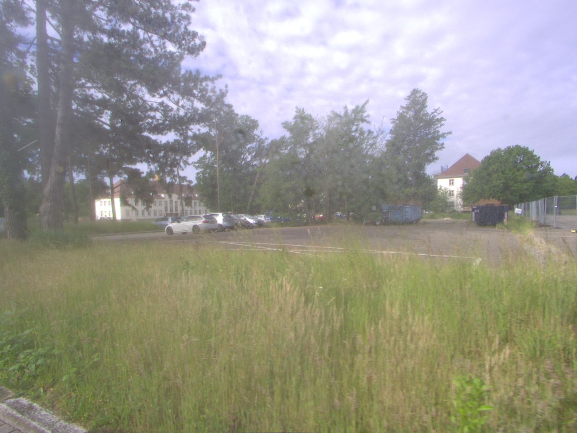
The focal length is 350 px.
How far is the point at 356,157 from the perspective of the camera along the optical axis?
2968 centimetres

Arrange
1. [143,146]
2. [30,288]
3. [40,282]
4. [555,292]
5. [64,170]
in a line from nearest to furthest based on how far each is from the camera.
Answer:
1. [555,292]
2. [40,282]
3. [30,288]
4. [64,170]
5. [143,146]

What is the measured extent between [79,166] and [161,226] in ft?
143

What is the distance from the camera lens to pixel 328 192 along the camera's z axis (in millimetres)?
31332

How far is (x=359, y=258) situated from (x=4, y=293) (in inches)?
190

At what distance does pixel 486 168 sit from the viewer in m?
68.9

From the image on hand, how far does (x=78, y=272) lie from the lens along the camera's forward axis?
522cm

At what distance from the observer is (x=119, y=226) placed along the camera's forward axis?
113 feet

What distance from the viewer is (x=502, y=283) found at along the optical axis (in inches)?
162

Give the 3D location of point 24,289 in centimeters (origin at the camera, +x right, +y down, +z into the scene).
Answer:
(-367, 97, 481)

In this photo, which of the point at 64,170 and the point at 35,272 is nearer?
the point at 35,272

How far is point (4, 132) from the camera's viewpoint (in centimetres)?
1413

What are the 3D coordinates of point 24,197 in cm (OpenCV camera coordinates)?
(-1094, -74, 1443)

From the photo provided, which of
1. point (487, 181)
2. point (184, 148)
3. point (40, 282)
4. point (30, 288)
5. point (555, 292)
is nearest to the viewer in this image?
point (555, 292)

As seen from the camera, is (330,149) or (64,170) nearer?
(64,170)

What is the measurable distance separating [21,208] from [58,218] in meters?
1.45

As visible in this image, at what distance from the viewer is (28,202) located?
1463cm

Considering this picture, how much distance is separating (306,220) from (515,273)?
88.4 feet

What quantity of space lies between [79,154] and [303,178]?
60490 mm

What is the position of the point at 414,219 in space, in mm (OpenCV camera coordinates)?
(11451, 233, 32373)

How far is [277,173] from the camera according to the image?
32690mm

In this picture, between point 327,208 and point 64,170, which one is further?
point 327,208

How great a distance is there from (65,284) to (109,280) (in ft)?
1.59
